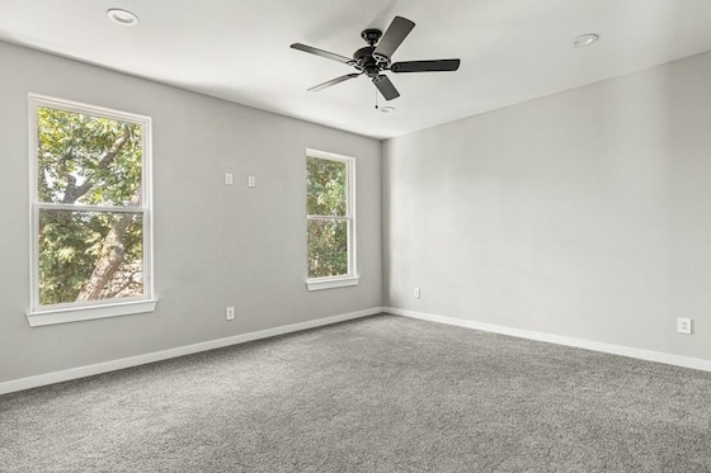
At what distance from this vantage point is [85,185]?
3.33 m

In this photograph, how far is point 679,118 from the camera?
3440 millimetres

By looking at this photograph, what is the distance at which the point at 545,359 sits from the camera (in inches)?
143

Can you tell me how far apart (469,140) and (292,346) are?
3.28 meters

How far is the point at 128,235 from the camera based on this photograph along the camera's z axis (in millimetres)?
3595

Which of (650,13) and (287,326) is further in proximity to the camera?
(287,326)

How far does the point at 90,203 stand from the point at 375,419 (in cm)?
295

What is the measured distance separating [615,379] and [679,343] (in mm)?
846

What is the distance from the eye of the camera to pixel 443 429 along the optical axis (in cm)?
229

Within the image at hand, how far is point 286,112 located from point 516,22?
269cm

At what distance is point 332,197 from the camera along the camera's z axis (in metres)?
5.47

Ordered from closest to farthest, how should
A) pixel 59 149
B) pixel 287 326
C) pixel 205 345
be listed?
1. pixel 59 149
2. pixel 205 345
3. pixel 287 326

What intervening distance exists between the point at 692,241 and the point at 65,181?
17.3ft

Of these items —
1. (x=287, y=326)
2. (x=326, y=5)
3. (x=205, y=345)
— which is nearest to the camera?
(x=326, y=5)

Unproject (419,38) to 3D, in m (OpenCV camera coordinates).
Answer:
(0.48, -1.49, 3.01)

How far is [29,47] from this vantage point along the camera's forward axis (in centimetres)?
303

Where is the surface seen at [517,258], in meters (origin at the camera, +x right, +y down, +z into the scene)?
(1.85, 0.25, 4.52)

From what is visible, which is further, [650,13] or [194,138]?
[194,138]

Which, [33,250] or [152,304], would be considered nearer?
[33,250]

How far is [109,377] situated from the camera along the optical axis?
10.5 ft

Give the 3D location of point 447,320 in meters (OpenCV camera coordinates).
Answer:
(1.21, 1.11, 5.15)

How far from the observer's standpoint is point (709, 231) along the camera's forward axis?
3.27 meters

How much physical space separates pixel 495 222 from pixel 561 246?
0.79m
